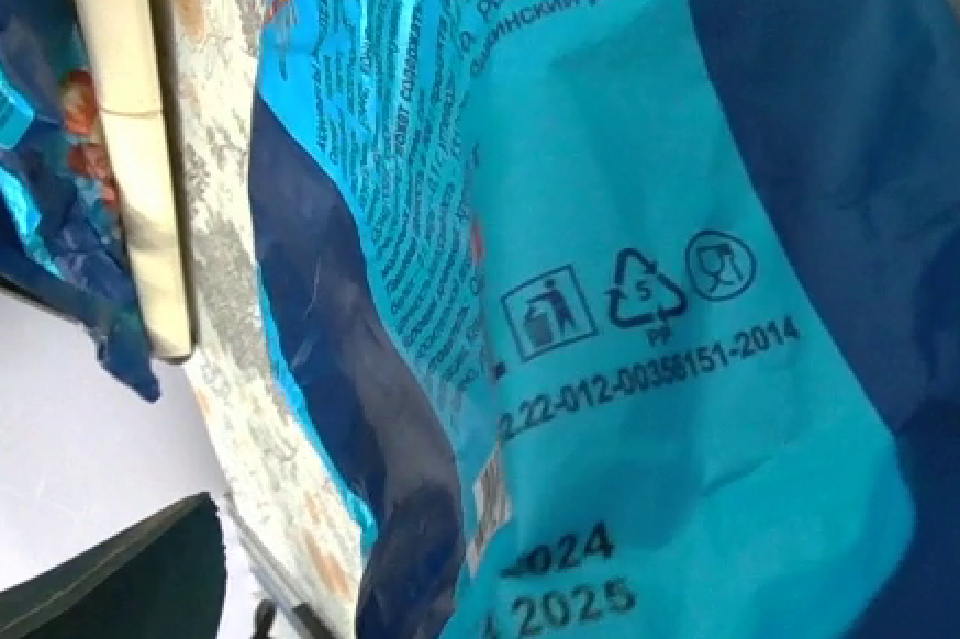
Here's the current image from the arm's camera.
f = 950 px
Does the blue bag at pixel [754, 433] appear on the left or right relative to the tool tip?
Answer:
Right.
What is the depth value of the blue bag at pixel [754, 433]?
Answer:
Approx. 7.4 centimeters.
